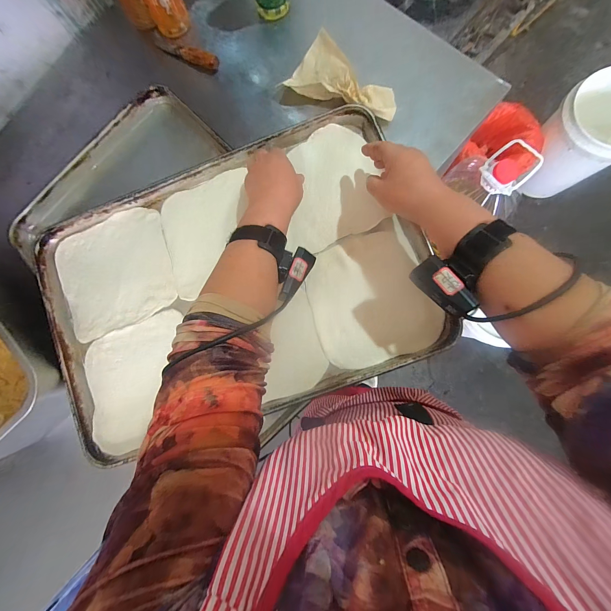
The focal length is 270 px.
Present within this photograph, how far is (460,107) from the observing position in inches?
19.44

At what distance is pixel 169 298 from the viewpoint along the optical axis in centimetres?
44.5

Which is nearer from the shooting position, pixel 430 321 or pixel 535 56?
pixel 430 321

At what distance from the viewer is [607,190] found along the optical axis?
122.1 cm

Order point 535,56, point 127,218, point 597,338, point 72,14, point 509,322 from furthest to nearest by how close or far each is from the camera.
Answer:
point 535,56, point 72,14, point 127,218, point 509,322, point 597,338

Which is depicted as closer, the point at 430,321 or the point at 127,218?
the point at 430,321

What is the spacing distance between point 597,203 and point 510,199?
851 millimetres

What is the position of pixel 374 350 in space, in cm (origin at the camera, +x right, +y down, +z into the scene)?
(10.5, 6.9, 40.6)

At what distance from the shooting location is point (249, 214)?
0.327 m

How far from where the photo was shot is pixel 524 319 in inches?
9.39

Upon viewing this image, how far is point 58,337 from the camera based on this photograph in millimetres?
433

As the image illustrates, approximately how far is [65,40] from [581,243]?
6.560 feet

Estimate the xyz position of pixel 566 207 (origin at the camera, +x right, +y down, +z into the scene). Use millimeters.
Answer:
(1219, -460, 1245)

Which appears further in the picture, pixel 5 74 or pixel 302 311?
pixel 5 74

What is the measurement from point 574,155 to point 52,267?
1534mm

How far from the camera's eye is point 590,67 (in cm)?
122.3

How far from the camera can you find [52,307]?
0.442 meters

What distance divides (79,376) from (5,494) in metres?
0.375

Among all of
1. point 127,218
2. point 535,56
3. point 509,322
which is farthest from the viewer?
point 535,56

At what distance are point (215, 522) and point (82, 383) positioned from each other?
408mm

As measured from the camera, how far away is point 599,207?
1244 mm

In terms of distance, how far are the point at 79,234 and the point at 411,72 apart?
68.6 cm

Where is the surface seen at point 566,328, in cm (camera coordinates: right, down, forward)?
(21.2, 1.8, 21.7)
